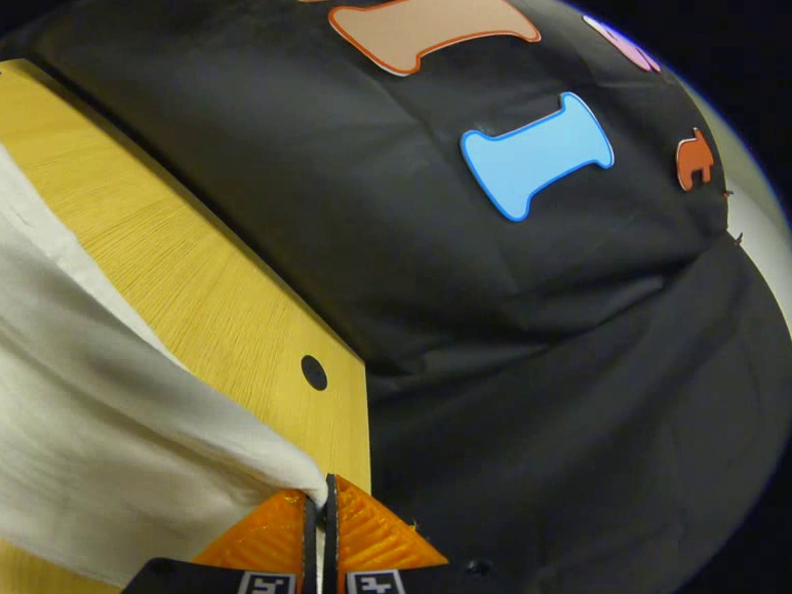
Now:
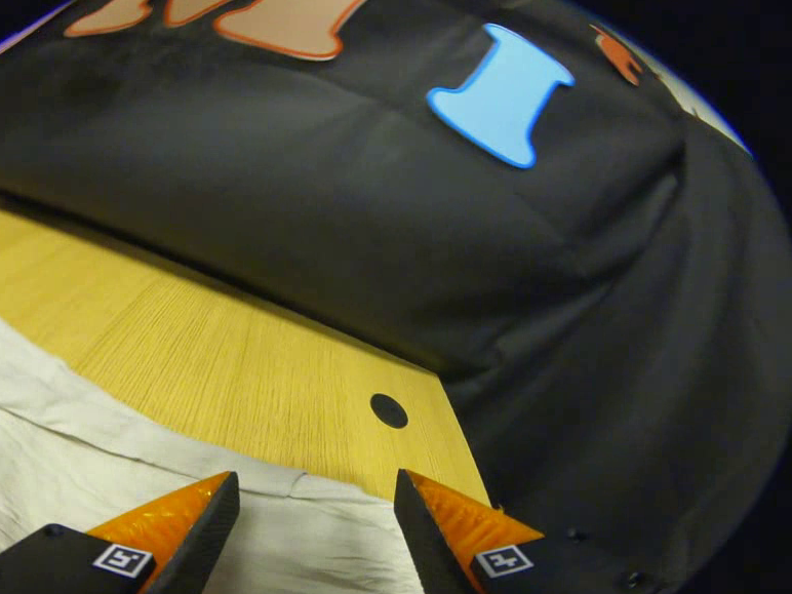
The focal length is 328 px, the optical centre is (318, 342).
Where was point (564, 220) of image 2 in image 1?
[529, 273]
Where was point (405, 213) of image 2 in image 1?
[394, 219]
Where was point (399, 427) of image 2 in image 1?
[317, 389]
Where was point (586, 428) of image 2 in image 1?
[477, 456]
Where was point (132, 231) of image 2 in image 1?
[166, 153]
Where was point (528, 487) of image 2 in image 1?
[407, 491]
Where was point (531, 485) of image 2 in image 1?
[410, 490]
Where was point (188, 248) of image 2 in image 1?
[205, 184]
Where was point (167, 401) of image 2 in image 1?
[144, 295]
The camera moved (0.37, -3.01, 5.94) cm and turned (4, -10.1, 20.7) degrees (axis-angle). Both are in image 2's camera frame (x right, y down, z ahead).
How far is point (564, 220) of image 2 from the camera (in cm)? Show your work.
Same point in image 1: (529, 273)
Lens distortion: too large to triangulate
Estimated depth ≈ 36.0 cm
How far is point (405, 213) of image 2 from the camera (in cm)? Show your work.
Same point in image 1: (394, 219)
Lens distortion: too large to triangulate
Estimated depth ≈ 34.8 cm
